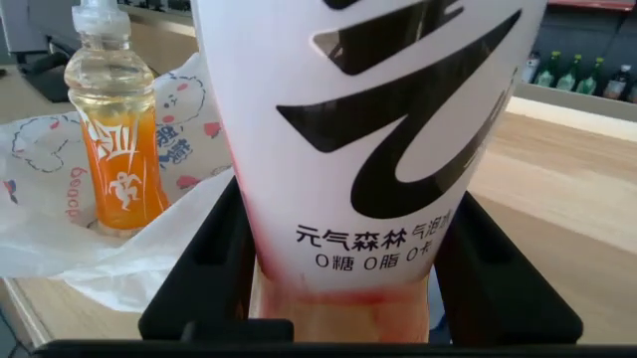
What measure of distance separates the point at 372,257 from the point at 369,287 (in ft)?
0.039

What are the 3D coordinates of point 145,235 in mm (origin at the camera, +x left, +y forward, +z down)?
(131, 245, 42)

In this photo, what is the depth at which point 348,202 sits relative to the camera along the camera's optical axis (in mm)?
64

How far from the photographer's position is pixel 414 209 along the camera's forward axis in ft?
0.220

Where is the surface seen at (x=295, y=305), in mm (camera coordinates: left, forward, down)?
(6, 90, 35)

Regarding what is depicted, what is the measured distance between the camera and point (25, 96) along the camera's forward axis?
28.06 inches

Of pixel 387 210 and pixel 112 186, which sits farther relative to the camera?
pixel 112 186

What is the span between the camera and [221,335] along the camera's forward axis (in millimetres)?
60

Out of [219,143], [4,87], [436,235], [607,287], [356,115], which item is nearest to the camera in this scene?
[356,115]

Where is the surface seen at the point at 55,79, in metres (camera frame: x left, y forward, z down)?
(0.665, 0.811, -0.254)

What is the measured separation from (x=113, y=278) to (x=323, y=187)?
0.267 m

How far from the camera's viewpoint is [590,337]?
315mm

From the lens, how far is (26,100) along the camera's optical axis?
695 mm

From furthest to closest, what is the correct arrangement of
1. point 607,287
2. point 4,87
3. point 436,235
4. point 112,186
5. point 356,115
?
1. point 4,87
2. point 607,287
3. point 112,186
4. point 436,235
5. point 356,115

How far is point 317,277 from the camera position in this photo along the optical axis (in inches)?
3.14

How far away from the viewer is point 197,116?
43.9 cm

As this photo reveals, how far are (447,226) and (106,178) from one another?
32.9cm

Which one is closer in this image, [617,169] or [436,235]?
[436,235]

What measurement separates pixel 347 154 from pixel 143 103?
0.293 m

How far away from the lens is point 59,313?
0.866ft

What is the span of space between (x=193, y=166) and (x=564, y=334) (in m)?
0.476

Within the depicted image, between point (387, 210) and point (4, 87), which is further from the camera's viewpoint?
point (4, 87)

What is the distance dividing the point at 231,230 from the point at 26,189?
1.187 feet
